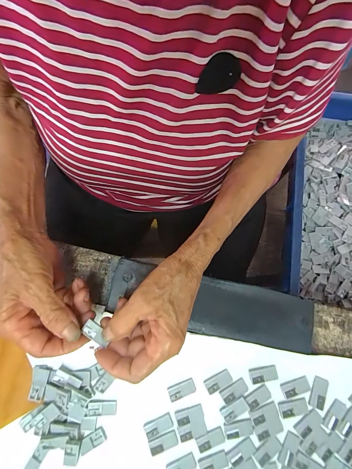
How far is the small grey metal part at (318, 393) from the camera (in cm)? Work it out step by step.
Opposite edges: (322, 378), (315, 408)
Physical size ≈ 3.1 cm
Size in the image = sqrt((322 - 315)^2 + (408 - 378)^2) = 31 px
Focal length ≈ 240 px
Depth = focal length * physical size / size in the image = 240 * 3.1 / 31 = 24.0 cm
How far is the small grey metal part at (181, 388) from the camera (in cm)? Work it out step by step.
Opposite edges: (168, 395), (194, 384)
Physical size ≈ 2.8 cm
Size in the image = sqrt((194 - 168)^2 + (395 - 384)^2) = 28 px
Depth = focal length * physical size / size in the image = 240 * 2.8 / 28 = 24.0 cm
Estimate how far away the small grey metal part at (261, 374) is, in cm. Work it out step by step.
Opposite edges: (249, 376), (276, 370)
Physical size ≈ 2.8 cm
Size in the image = sqrt((276 - 249)^2 + (376 - 370)^2) = 28 px
Depth = focal length * physical size / size in the image = 240 * 2.8 / 28 = 24.0 cm
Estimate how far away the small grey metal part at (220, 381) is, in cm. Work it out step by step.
Opposite edges: (206, 388), (230, 375)
Physical size ≈ 2.8 cm
Size in the image = sqrt((230 - 206)^2 + (388 - 375)^2) = 27 px
Depth = focal length * physical size / size in the image = 240 * 2.8 / 27 = 24.9 cm
